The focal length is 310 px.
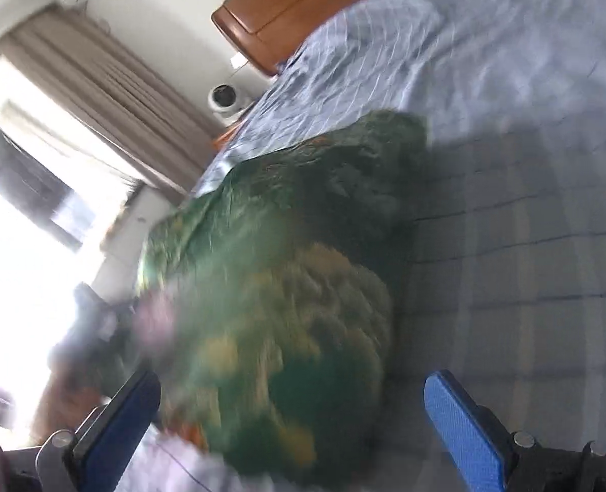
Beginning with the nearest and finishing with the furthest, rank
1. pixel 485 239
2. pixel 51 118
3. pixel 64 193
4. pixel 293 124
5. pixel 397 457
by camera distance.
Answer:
pixel 397 457
pixel 485 239
pixel 293 124
pixel 51 118
pixel 64 193

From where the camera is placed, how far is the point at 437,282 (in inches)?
7.12

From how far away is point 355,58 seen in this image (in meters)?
0.772

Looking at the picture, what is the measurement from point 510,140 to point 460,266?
0.128 metres

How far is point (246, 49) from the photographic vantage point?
146.1 cm

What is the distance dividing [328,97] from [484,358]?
2.152 ft

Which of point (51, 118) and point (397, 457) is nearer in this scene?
point (397, 457)

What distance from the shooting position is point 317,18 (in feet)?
3.906

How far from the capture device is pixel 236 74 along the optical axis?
173.5 centimetres

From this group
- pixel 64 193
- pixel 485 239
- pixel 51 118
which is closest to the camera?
pixel 485 239

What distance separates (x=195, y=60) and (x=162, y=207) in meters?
1.026

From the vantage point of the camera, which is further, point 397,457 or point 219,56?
point 219,56

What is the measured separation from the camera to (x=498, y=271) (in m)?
0.154

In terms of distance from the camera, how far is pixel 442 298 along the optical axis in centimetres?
17.1

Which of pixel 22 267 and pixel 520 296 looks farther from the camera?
pixel 22 267

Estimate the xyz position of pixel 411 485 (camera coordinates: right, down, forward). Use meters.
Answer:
(0.052, 0.109, 0.106)

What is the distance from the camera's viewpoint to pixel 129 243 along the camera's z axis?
1765 millimetres

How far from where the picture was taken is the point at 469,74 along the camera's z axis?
1.152 feet

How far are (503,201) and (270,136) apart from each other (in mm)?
606

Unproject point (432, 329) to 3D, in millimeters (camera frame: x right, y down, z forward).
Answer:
(74, 46, 162)

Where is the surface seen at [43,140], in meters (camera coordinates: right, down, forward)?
(-1.969, -0.895, 1.684)

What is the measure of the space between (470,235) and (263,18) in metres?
1.629

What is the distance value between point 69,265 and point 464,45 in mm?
2665
